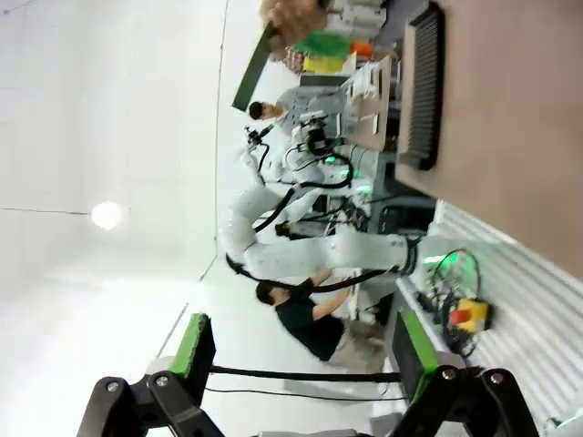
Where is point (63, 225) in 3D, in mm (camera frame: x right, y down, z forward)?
(-4163, -14, 4932)

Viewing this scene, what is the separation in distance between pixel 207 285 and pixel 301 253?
402.8 cm

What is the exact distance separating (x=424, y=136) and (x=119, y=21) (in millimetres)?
5642

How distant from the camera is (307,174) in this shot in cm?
115.5

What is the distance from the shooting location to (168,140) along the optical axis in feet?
16.306

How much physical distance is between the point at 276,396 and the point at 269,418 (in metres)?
0.286

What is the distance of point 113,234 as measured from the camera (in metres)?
5.474

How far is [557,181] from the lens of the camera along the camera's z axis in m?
0.356

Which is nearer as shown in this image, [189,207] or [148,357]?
[148,357]

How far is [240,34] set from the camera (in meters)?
4.421

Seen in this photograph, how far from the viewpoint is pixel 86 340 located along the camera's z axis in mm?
3098

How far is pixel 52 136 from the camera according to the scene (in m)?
4.403

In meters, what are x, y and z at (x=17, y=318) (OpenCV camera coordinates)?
(-3.588, 1.202, 3.062)

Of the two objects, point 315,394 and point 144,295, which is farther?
point 144,295

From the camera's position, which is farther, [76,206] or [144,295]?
[76,206]

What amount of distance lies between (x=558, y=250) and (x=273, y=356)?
11.095ft

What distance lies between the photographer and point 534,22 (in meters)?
0.351
